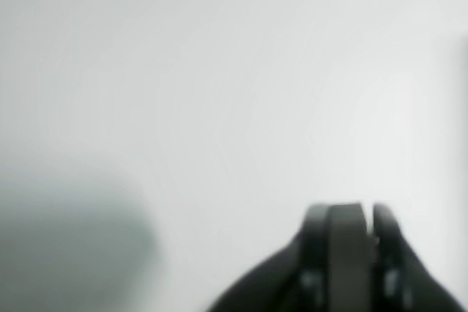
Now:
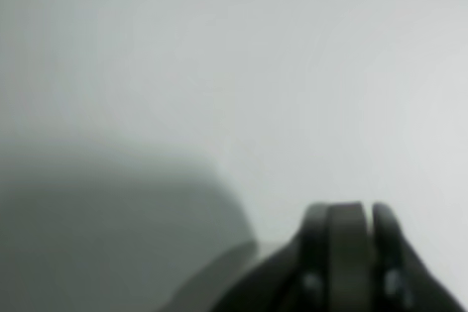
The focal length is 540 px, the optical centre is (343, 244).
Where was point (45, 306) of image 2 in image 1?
out of view
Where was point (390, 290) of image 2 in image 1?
on the gripper
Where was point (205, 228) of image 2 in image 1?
out of view
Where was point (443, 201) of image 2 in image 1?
out of view
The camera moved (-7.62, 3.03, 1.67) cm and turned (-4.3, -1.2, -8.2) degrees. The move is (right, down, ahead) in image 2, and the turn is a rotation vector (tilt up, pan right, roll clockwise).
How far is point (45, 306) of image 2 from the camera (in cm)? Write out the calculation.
In image 1: out of view, so can't triangulate
Depth: about 13.7 cm
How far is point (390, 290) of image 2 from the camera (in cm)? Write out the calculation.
In image 1: it moves with the camera, so can't triangulate
Depth: about 9.0 cm
